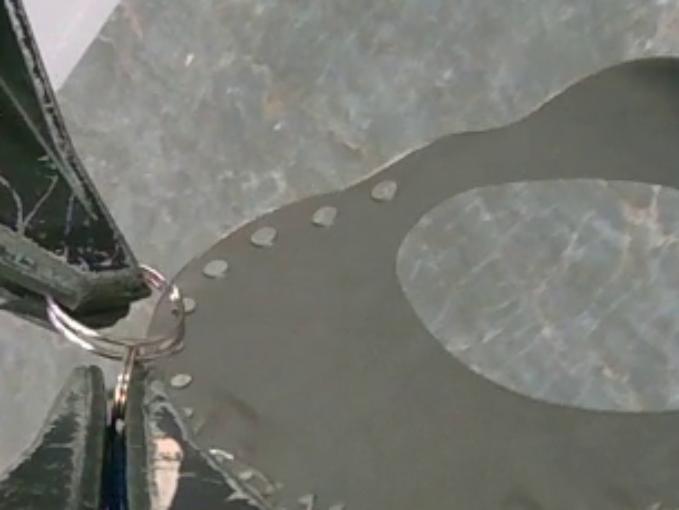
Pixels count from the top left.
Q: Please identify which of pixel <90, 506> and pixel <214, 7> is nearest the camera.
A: Of the two, pixel <90, 506> and pixel <214, 7>, the one nearest the camera is pixel <90, 506>.
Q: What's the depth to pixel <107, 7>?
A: Along the camera's viewing axis, pixel <107, 7> is 35.4 inches out.
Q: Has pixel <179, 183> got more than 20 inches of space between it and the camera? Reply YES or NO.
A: YES
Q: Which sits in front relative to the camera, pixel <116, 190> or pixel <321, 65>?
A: Of pixel <116, 190> and pixel <321, 65>, the shallower in depth is pixel <321, 65>.
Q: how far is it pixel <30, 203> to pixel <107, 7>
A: Measured point to point, pixel <30, 203> and pixel <107, 7> are 31.8 inches apart.
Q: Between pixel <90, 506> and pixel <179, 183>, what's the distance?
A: The vector from pixel <90, 506> to pixel <179, 183> has a length of 24.6 inches.
